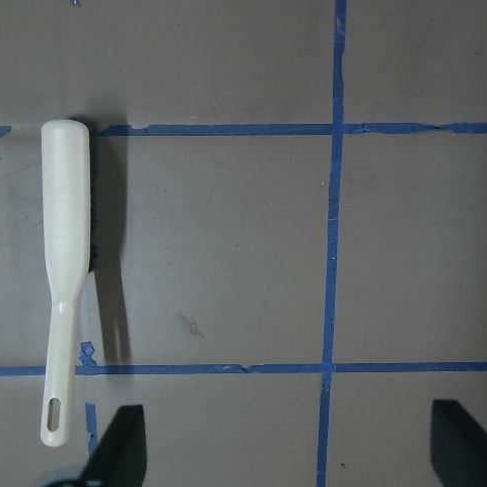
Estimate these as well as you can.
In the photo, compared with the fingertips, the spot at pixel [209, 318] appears higher.
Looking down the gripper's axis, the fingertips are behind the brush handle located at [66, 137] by 24.1 centimeters.
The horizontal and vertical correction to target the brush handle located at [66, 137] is 16.3 centimeters left and 11.9 centimeters up.
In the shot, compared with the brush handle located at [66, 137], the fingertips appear lower.
